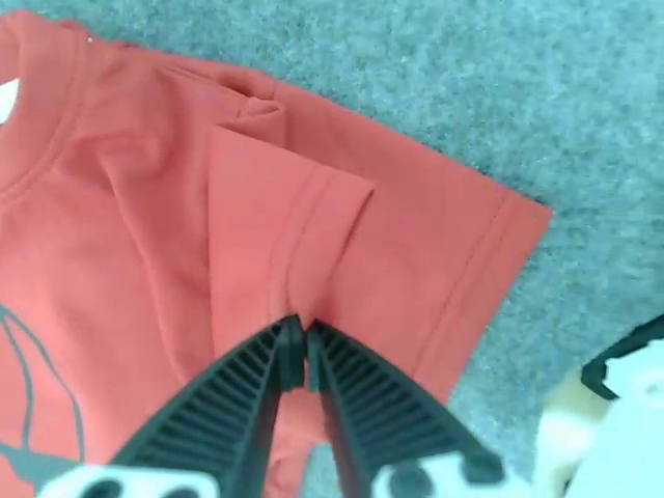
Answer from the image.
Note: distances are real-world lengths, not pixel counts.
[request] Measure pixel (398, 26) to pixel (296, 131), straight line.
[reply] Approximately 2.0 inches.
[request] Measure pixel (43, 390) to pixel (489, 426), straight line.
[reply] Approximately 7.0 inches.
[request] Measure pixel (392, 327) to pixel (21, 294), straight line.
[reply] Approximately 5.5 inches.
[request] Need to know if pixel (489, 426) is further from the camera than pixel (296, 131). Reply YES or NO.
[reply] YES.
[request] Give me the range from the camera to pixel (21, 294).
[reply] Approximately 7.0 inches.
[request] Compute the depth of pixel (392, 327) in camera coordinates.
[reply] Approximately 6.3 inches.
